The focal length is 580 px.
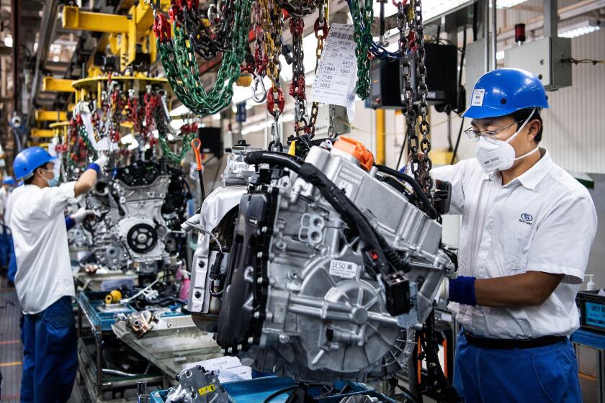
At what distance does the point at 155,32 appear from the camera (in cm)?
254

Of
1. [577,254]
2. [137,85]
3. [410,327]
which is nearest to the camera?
[410,327]

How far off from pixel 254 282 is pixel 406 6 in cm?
118

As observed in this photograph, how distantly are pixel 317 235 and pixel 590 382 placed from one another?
17.3 ft

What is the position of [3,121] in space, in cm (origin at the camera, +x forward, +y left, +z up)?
(1830, 935, 251)

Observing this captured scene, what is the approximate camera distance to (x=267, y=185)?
172 centimetres

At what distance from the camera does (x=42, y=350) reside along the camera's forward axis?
4.39 meters

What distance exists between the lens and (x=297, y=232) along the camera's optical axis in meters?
1.70

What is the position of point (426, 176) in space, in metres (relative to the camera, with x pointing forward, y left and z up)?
(2.07, -0.44, 0.09)

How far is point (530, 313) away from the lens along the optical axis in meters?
2.29

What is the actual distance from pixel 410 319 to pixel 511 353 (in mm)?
803

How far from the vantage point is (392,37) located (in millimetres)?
4781

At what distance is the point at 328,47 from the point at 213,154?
383 inches

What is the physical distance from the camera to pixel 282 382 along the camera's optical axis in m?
2.31

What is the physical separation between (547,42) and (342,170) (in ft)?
9.25

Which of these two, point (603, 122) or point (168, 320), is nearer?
point (168, 320)

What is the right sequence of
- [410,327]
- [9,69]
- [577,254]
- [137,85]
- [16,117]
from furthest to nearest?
[9,69] → [16,117] → [137,85] → [577,254] → [410,327]

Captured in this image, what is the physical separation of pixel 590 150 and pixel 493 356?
6.24 m

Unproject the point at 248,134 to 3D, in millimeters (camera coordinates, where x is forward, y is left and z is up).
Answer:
(14781, 1358, 1704)

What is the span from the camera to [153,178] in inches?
217

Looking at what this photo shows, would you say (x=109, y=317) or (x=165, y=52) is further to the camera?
(x=109, y=317)

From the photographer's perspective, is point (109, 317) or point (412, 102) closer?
point (412, 102)

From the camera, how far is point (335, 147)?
1.83 meters
